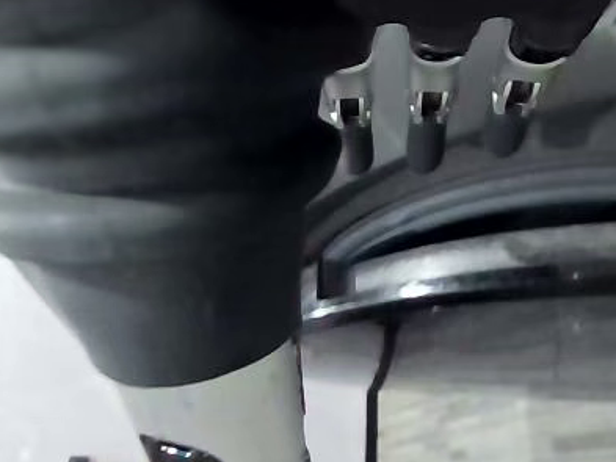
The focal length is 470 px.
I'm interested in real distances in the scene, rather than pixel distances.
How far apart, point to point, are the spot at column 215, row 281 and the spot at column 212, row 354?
0.8 in
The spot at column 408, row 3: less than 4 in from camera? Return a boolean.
true
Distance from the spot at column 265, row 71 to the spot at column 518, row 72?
4.7 in
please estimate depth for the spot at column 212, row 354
3.1 in
